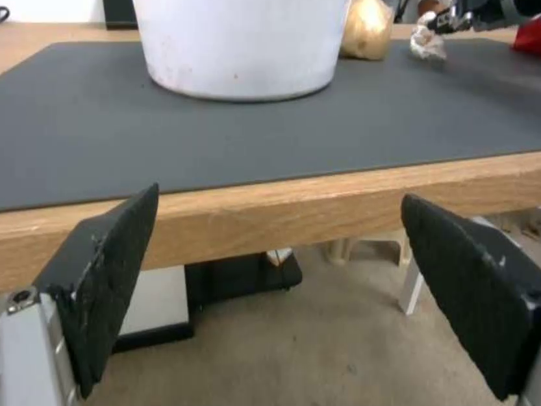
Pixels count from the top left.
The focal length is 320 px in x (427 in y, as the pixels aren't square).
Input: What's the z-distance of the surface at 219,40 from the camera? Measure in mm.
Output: Around 242 millimetres.
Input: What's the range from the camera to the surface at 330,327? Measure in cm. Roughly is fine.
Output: Roughly 117 centimetres from the viewpoint.
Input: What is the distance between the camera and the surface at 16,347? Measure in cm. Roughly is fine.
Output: Roughly 6 centimetres.
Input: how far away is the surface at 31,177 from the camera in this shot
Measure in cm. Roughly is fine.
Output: Its depth is about 16 centimetres.
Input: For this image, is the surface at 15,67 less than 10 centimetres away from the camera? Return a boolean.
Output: false
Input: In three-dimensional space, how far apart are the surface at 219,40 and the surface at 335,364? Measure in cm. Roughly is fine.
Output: About 98 centimetres.
